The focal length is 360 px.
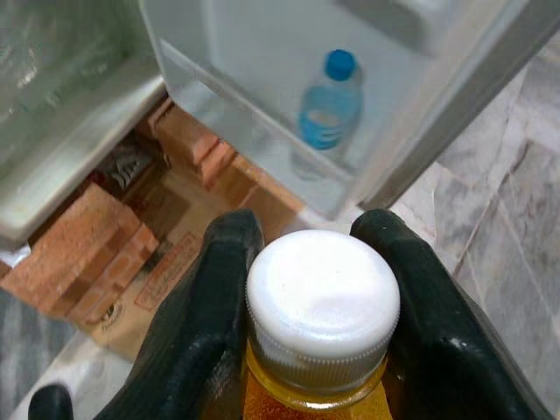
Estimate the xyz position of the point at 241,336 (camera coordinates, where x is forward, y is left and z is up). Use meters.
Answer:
(0.060, 0.007, -0.022)

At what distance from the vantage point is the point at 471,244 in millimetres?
894

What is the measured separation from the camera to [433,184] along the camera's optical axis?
0.945 m

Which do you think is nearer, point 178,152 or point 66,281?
point 66,281

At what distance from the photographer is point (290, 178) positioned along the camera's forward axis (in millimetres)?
518

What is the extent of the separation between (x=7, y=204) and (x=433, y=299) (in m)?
0.670

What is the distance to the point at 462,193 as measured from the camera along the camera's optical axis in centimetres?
94.2

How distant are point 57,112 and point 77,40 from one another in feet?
0.409

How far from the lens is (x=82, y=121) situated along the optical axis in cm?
62.4

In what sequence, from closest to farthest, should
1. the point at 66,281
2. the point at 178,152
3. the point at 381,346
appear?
the point at 381,346 < the point at 66,281 < the point at 178,152

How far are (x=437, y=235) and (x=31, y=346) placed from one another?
94.9 centimetres

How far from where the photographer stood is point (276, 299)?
63 mm

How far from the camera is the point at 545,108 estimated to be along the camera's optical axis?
107.5 cm

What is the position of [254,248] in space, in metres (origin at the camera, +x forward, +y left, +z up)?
(0.078, 0.006, -0.009)

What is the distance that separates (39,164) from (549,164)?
1.238m

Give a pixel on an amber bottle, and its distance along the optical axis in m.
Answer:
(316, 385), 0.064 m

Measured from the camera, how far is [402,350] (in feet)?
0.207

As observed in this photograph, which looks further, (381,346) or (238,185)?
(238,185)
